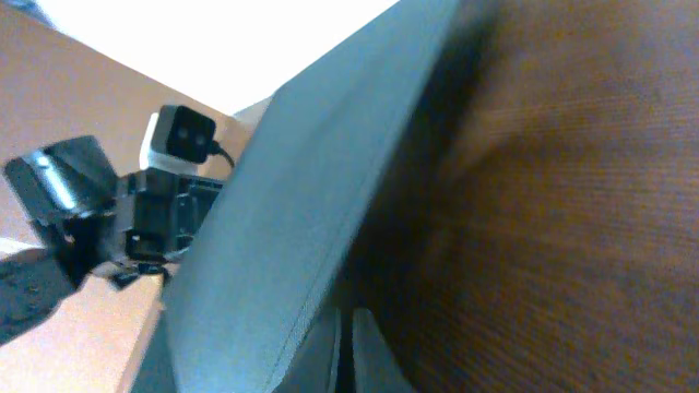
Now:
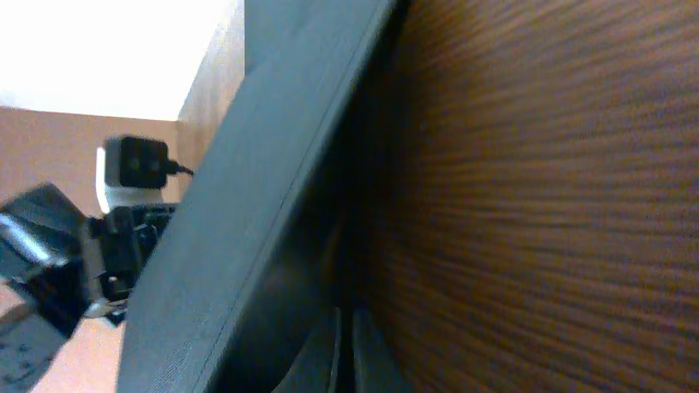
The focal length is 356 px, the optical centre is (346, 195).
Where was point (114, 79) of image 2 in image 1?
[200, 62]
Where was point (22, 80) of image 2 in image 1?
[117, 30]
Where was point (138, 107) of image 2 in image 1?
[203, 92]
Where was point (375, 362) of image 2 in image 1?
on the gripper
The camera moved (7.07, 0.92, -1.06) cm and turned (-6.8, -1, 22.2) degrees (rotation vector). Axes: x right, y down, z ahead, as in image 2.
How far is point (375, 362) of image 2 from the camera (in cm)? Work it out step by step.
In image 1: it moves with the camera, so can't triangulate
Depth ≈ 6.4 cm
